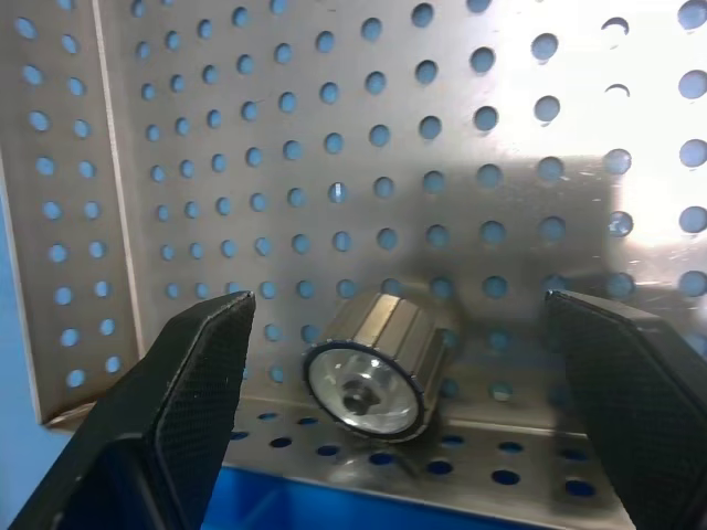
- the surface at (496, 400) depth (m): 0.121
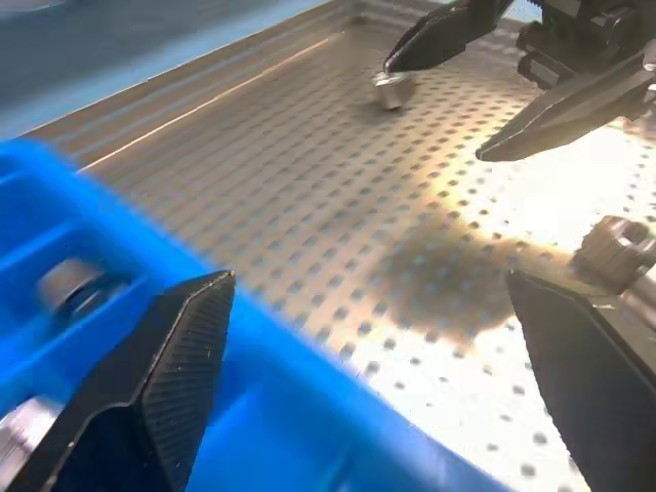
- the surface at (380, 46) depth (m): 0.446
